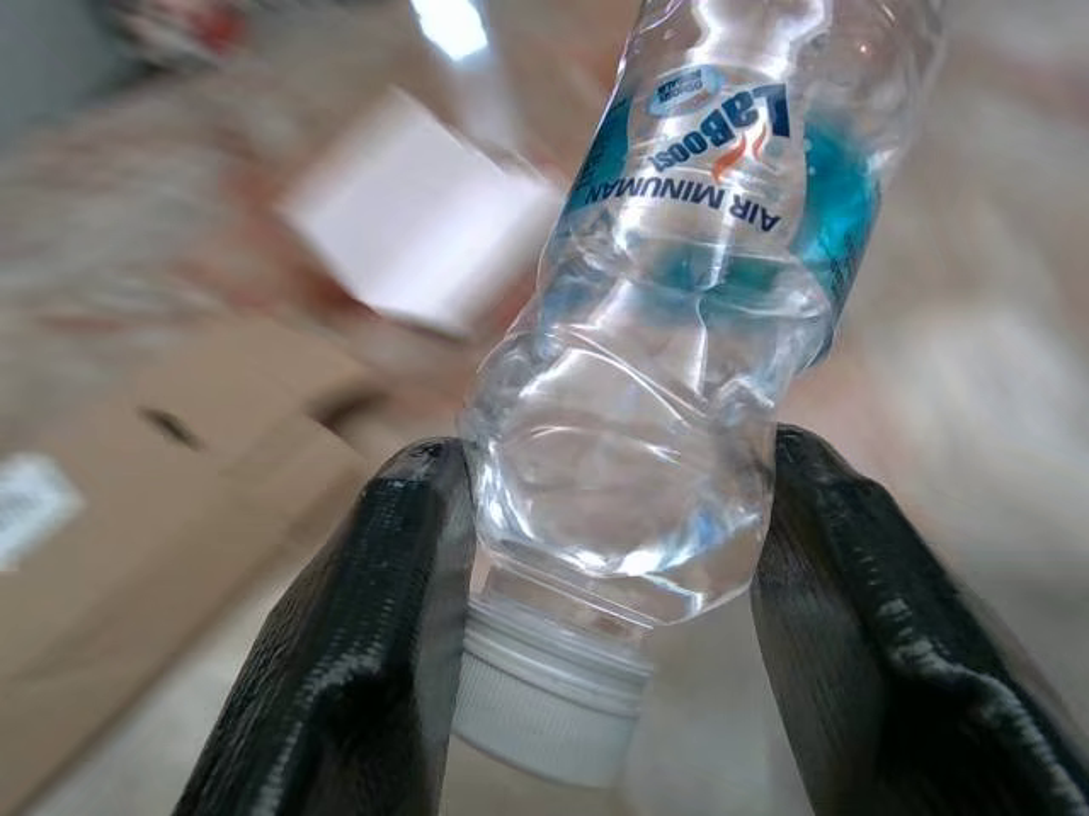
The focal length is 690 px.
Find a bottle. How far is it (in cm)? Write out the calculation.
Pixel: (698, 325)
Edges: (524, 311), (777, 401)
Size in pixels = √((777 - 524)² + (401 - 311)²) = 269 px
Physical size ≈ 4.0 cm
Depth = focal length × physical size / size in pixels = 690 × 4.0 / 269 = 10.3 cm
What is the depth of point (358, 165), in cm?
30.3
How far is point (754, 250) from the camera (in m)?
0.098
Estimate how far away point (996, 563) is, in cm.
14.7
